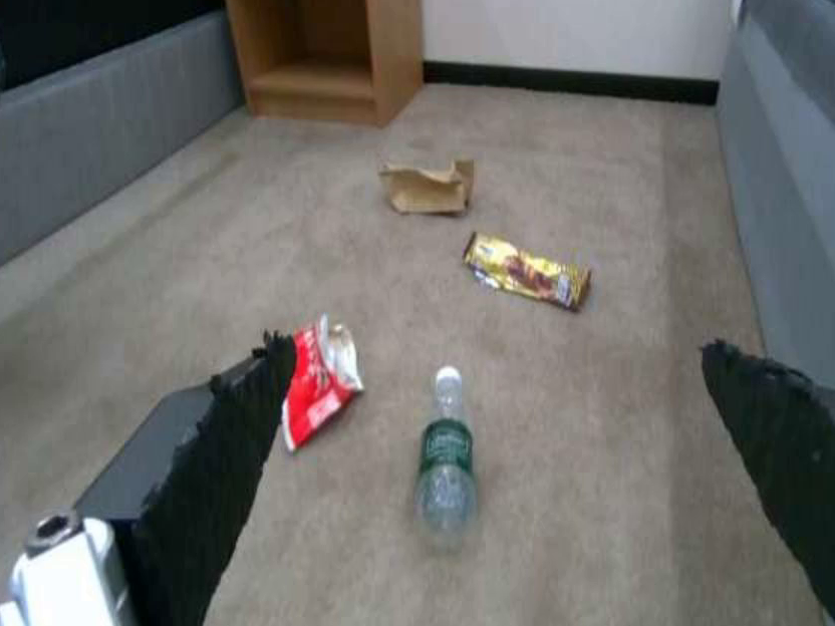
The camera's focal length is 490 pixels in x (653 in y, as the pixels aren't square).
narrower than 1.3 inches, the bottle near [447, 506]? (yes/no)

No.

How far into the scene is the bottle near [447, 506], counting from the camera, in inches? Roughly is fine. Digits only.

18

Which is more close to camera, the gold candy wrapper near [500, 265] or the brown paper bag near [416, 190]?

gold candy wrapper

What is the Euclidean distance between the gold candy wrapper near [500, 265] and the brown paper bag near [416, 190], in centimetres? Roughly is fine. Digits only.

23

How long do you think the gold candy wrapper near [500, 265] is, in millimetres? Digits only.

204

